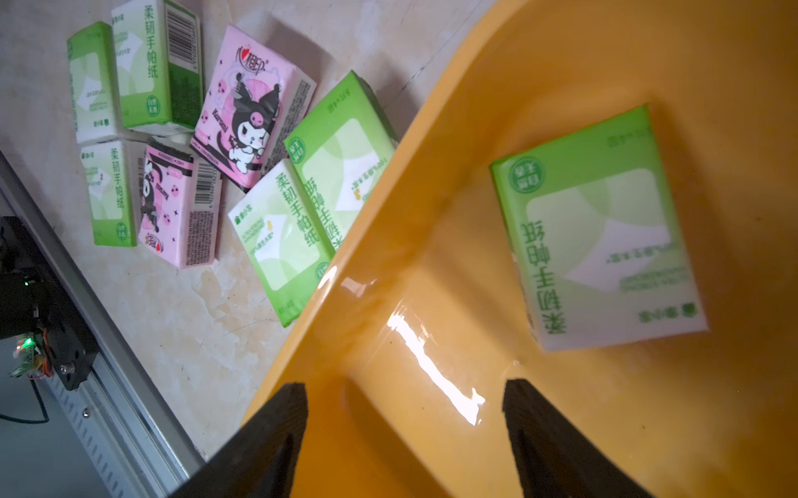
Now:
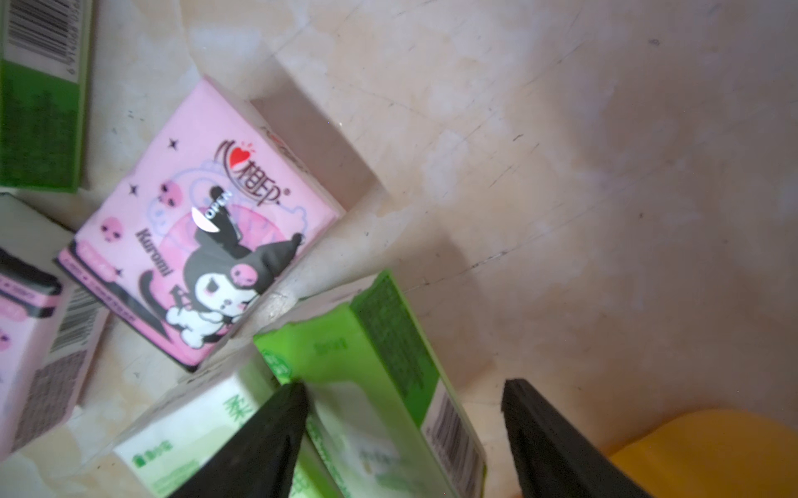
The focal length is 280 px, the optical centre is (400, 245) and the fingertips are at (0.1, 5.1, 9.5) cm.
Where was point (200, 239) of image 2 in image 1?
[235, 104]
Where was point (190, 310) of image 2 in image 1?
[238, 148]
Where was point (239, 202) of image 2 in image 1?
[248, 77]
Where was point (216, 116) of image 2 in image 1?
[234, 39]
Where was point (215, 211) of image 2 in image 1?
[239, 86]
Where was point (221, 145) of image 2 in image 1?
[237, 51]
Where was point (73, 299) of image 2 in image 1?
[200, 169]
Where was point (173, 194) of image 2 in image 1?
[223, 86]
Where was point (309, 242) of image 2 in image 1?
[285, 90]
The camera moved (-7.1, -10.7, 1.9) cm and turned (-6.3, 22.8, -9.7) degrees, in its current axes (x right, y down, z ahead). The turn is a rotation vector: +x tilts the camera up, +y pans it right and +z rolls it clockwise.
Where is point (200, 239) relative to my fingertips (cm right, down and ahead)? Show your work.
Match in image 1: (235, 104)
Lens distortion: small
Corrected for the turn = (235, 104) rotated by (6.3, -22.8, 9.7) degrees = (46, -65)
Shift in y = -65 - 239 = -304 px
Pixels from centre = -65 - 245 = -310 px
Depth = (focal length × move down - pixels from centre × move ahead) / shift = (280 × (-10.7) - (-310) × 1.9) / (-304) = (-2996 - (-589)) / (-304) = -2407 / (-304) = 7.9 cm
Right of the camera = (x - centre x) × depth / focal length = (200 - 400) × 7.9 / 280 = -5.6 cm
Down from the camera = (y - centre y) × depth / focal length = (239 - 245) × 7.9 / 280 = -0.2 cm
From the fingertips = (right, down, depth) - fingertips = (-5.6, -0.2, 7.9) - (0.1, 5.1, 9.5) = (-5.7, -5.3, -1.6) cm
Between the fingers? no
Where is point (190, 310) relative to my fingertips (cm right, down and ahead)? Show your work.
Match in image 1: (238, 148)
Lens distortion: small
Corrected for the turn = (238, 148) rotated by (6.3, -22.8, 9.7) degrees = (46, 8)
Shift in y = 8 - 310 = -302 px
Pixels from centre = 8 - 245 = -237 px
Depth = (focal length × move down - pixels from centre × move ahead) / shift = (280 × (-10.7) - (-237) × 1.9) / (-302) = (-2996 - (-450.3)) / (-302) = -2545.7 / (-302) = 8.4 cm
Right of the camera ≈ -6.3 cm
Down from the camera ≈ 1.8 cm
From the fingertips = (right, down, depth) - fingertips = (-6.3, 1.8, 8.4) - (0.1, 5.1, 9.5) = (-6.4, -3.3, -1.1) cm
Between the fingers? no
